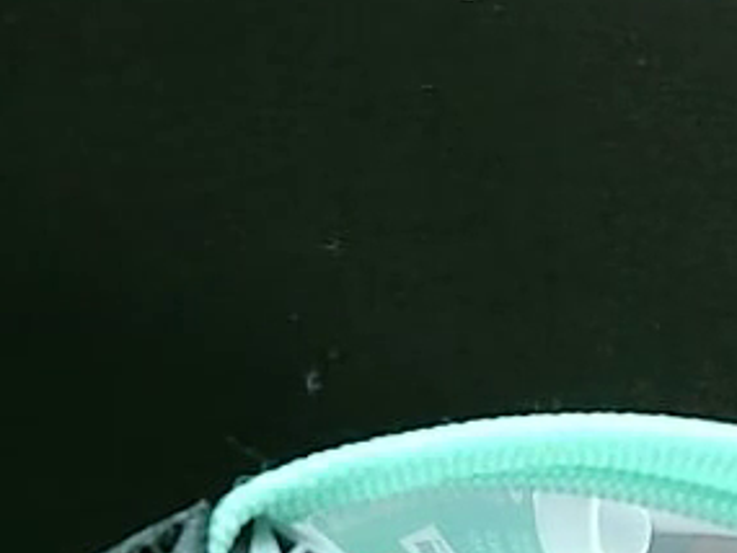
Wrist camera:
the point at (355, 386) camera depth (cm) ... 26.8
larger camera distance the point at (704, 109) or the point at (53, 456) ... point at (704, 109)
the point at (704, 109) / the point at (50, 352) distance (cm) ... 16.6
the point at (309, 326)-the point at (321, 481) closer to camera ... point at (321, 481)
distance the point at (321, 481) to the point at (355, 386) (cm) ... 13.1
